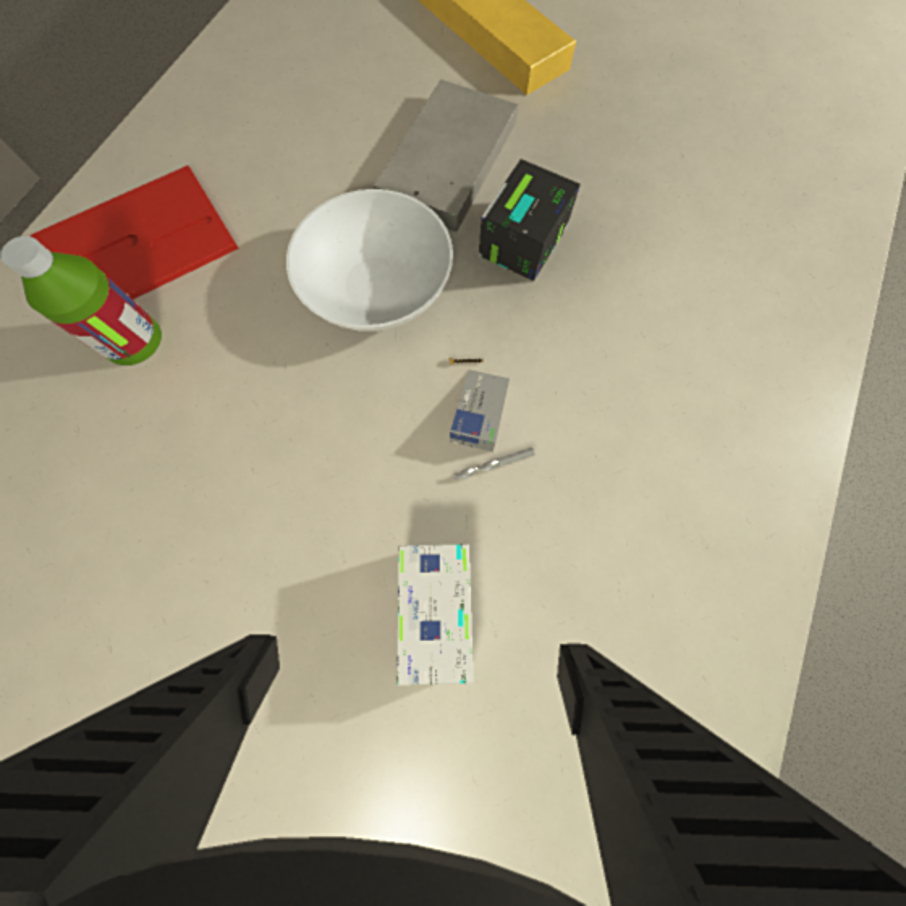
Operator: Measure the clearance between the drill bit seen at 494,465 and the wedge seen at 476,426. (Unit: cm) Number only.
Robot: 0.9
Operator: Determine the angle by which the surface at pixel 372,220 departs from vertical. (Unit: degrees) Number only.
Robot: 41
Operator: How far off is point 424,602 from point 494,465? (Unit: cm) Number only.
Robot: 15.2
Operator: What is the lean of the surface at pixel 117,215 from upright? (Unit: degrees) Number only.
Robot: 90
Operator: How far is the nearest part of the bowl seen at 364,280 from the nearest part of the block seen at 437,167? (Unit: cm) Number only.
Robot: 2.7
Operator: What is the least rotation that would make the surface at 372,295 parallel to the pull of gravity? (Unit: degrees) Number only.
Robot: 90
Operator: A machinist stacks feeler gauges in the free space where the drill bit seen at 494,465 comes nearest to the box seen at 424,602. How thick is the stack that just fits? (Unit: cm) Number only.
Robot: 6.7
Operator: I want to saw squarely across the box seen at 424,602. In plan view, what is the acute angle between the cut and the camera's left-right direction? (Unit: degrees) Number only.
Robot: 2
